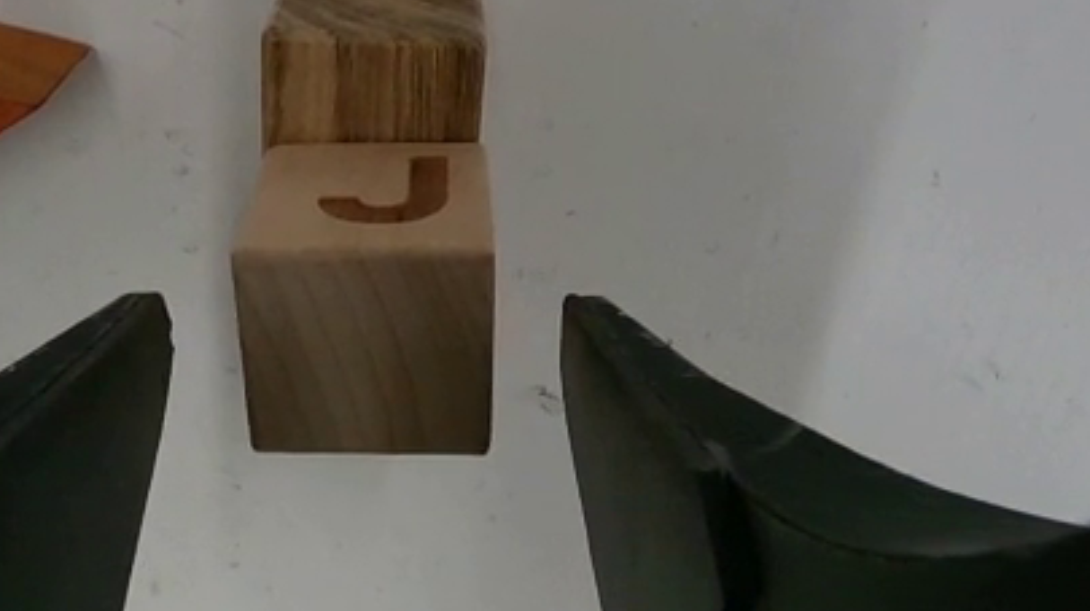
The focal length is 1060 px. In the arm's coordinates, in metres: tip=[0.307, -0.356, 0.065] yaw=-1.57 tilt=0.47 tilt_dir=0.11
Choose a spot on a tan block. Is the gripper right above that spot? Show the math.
Tan block: at (364, 248)
Going straight down, the gripper lands at: (356, 318)
Gap right in the image ≈ 0.004 m
Gap up in the image ≈ 0.023 m
Image right, in the arm's axes = (cos(yaw), sin(yaw)) = (cos(-1.57), sin(-1.57)) = (0.001, -1.000)
Image up, in the arm's axes = (-sin(yaw), cos(yaw)) = (1.000, 0.001)
Move = gap right × image right + gap up × image up = 0.004 × (0.001, -1.000) + 0.023 × (1.000, 0.001) = (0.023, -0.004) m
New position = tip + move = (0.307, -0.356) + (0.023, -0.004) = (0.330, -0.360) m
Distance to move = √(0.023² + (-0.004)²) = 0.023 m
Lined up (within 0.02 m)? 0.023 ≥ 0.02, so no
